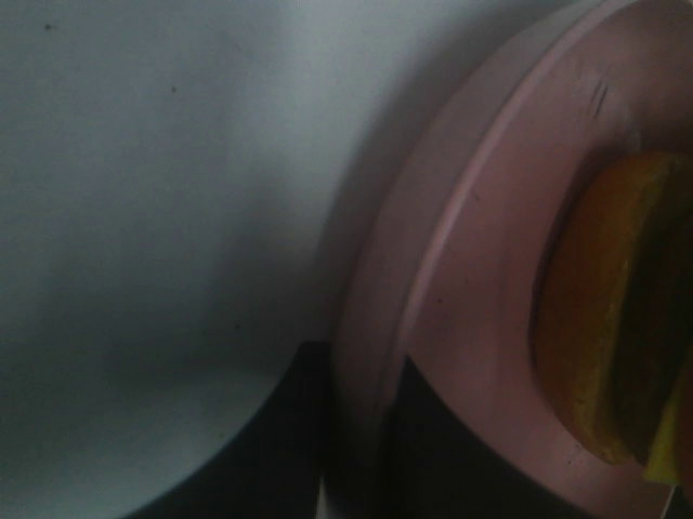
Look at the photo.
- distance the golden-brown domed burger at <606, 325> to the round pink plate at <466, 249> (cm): 4.4
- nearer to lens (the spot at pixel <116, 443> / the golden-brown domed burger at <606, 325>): spot at pixel <116, 443>
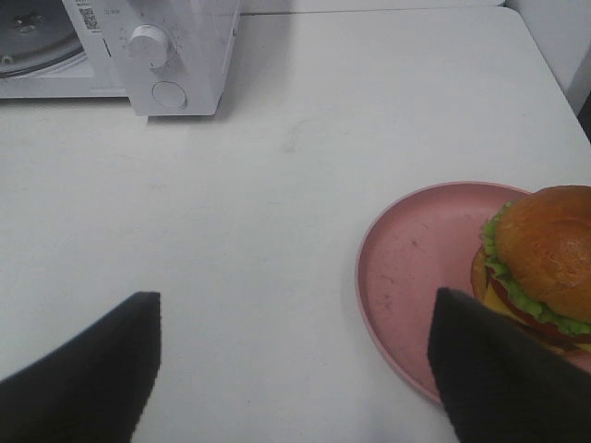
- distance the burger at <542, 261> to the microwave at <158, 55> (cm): 37.1
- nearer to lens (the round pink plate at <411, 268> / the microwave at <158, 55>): round pink plate
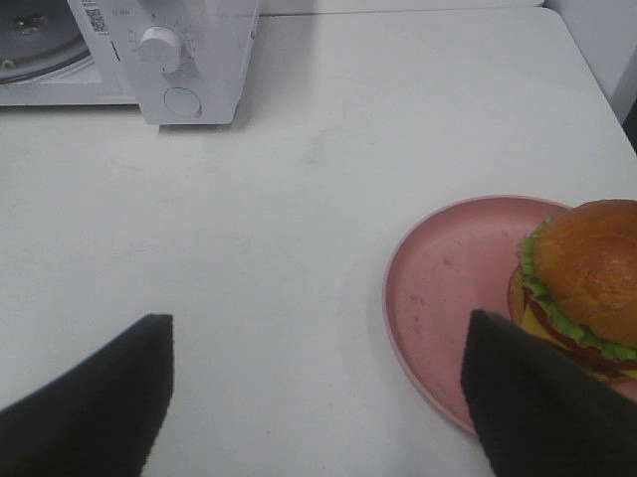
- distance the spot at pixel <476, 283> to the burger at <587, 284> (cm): 12.4
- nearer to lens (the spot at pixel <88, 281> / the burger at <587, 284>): burger at <587, 284>
